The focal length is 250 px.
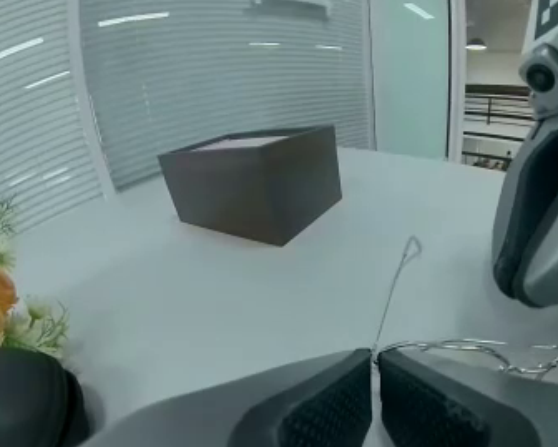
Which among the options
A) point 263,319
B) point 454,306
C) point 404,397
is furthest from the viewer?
point 263,319

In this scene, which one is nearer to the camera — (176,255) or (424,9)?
(176,255)

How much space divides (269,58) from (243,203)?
79.6 cm

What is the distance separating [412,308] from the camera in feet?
0.466

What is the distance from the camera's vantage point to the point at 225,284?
0.723ft

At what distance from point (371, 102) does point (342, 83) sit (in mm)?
203

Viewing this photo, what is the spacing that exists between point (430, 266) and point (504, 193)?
0.084 m

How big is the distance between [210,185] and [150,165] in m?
0.576

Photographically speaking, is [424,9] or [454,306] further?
[424,9]

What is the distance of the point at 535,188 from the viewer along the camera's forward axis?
87 millimetres

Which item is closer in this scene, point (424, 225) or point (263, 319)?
point (263, 319)

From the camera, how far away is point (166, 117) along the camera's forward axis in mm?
740

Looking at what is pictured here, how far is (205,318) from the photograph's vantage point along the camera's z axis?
0.623 ft

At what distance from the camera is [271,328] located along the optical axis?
0.540 ft

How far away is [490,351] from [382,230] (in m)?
0.155

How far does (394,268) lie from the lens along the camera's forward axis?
182mm

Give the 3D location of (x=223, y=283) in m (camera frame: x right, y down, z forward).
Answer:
(-0.049, 0.051, 0.224)

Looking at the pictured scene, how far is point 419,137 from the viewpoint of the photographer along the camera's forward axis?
148.4 centimetres

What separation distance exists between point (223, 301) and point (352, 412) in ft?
0.464

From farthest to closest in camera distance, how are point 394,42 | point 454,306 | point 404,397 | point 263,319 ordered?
point 394,42
point 263,319
point 454,306
point 404,397

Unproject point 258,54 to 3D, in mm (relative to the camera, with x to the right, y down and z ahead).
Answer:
(-105, -571, 804)

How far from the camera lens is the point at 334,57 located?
946 millimetres

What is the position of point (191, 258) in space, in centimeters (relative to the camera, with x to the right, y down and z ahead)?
(-9.2, 3.6, 27.5)
